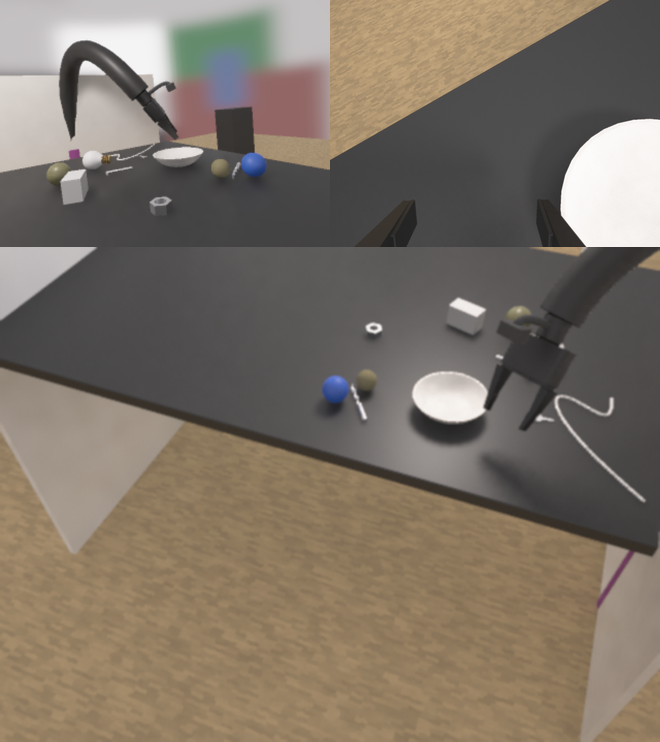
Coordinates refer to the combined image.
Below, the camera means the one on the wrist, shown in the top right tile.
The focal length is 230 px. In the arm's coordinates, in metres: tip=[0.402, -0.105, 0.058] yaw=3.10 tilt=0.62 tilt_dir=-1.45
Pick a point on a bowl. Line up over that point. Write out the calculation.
Bowl: at (616, 187)
Where the gripper would land if lowered straight down: (490, 211)
Gap right in the image: about 0.110 m
Gap up in the image: about 0.019 m
Image right, in the arm's axes = (cos(yaw), sin(yaw)) = (cos(3.10), sin(3.10)) = (-0.999, 0.042)
Image up, in the arm's axes = (-sin(yaw), cos(yaw)) = (-0.042, -0.999)
Move = gap right * image right + gap up * image up = 0.110 * (-0.999, 0.042) + 0.019 * (-0.042, -0.999) = (-0.111, -0.014) m
Target = tip + move = (0.402, -0.105) + (-0.111, -0.014) = (0.291, -0.119) m
Distance to move = sqrt((-0.111)^2 + (-0.014)^2) = 0.112 m
Lined up before the move (within 0.02 m)? 0.112 >= 0.02, so no
